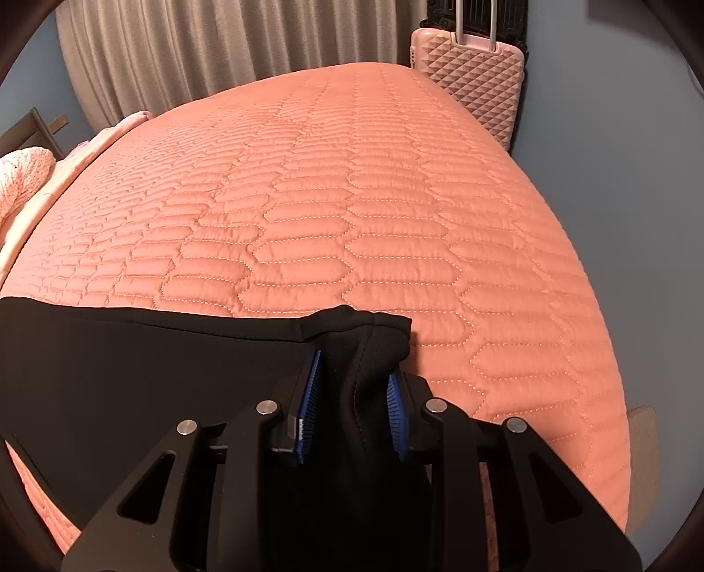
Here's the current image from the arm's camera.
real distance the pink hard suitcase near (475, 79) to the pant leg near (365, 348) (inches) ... 43
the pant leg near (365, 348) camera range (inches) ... 4
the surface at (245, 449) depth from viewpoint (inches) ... 2
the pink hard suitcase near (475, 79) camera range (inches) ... 28
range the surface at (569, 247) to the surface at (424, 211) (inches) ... 4
